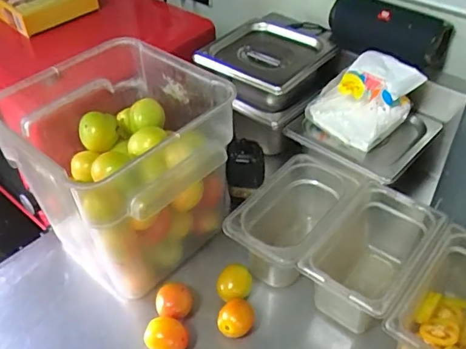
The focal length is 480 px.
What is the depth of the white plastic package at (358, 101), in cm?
65.7
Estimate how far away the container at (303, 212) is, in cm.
62.3
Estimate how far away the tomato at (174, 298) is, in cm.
57.3
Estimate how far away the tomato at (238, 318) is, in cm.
56.0
